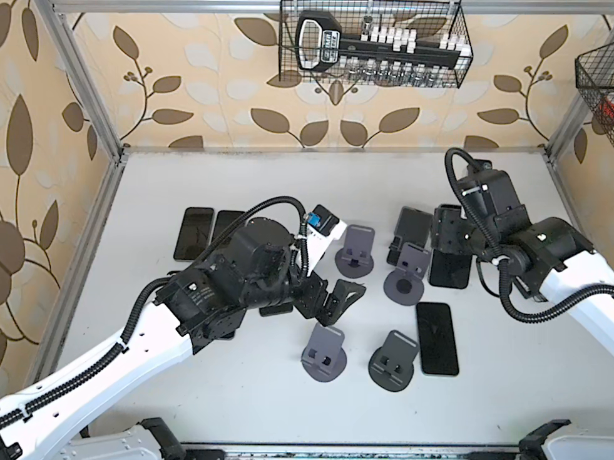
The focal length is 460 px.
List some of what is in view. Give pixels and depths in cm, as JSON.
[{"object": "black socket tool set", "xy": [322, 44], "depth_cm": 86.2}]
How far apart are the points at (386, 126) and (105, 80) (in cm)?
70.8
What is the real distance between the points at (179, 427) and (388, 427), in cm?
37.8
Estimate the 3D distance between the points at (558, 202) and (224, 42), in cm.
88.4
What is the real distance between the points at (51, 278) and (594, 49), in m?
1.182
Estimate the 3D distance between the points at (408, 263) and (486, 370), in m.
0.239
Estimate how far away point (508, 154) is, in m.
1.220
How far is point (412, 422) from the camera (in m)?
0.824
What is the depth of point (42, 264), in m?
0.958
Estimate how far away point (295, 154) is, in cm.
123.7
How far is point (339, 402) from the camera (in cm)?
85.3
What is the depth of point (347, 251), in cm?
96.1
